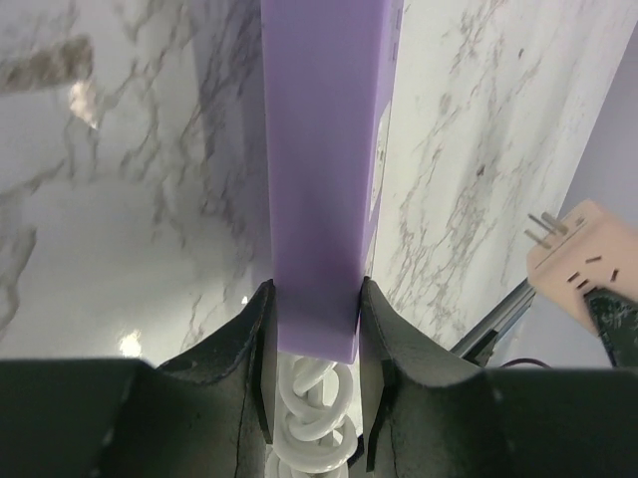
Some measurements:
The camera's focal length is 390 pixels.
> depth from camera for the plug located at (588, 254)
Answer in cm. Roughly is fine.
21
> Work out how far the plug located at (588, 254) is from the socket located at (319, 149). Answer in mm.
186
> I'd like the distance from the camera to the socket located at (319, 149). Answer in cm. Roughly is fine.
11
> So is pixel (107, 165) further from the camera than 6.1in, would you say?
no
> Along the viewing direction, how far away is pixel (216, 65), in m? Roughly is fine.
0.12
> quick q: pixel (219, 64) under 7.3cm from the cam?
no
